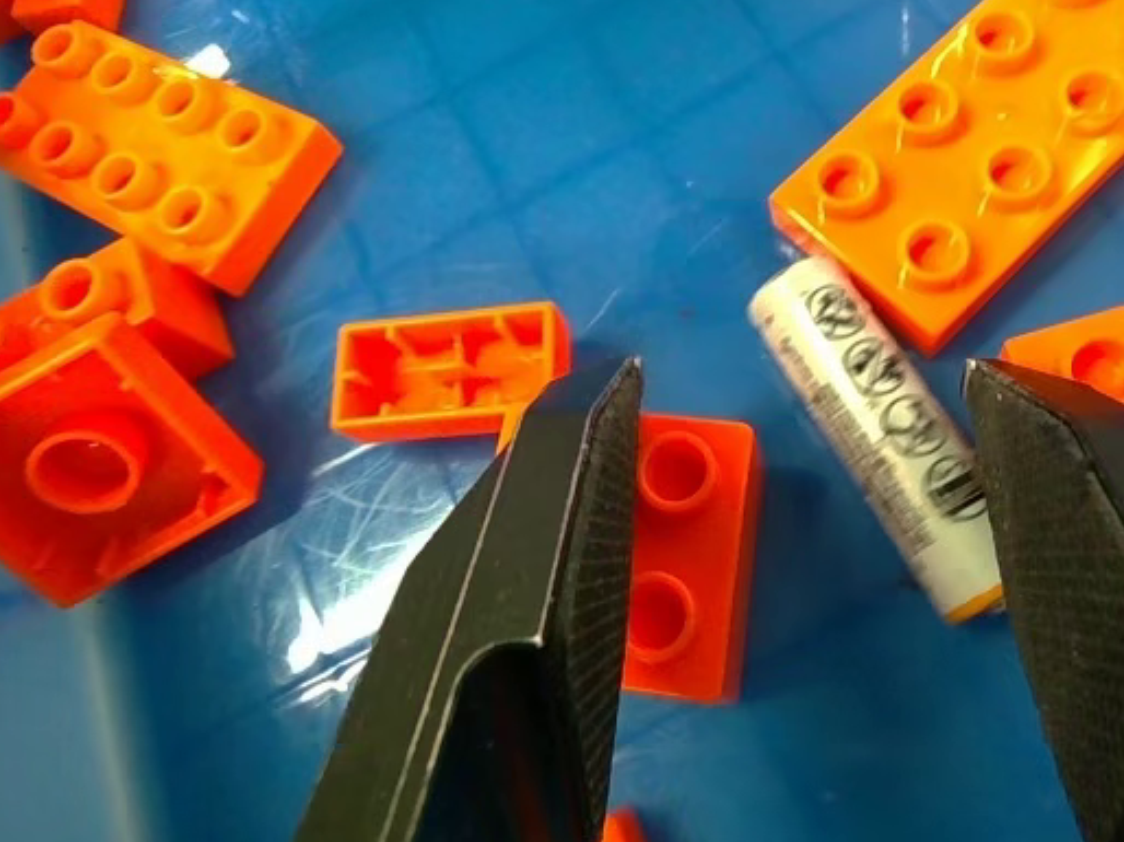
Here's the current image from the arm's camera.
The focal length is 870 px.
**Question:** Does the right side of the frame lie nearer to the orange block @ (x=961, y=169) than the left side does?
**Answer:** yes

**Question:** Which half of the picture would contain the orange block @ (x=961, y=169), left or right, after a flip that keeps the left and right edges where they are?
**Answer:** right

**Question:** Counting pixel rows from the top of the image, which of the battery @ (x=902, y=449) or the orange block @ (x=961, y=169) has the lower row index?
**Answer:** the orange block

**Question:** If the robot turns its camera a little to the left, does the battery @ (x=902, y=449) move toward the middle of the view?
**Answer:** no

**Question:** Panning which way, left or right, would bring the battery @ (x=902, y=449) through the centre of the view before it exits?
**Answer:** right

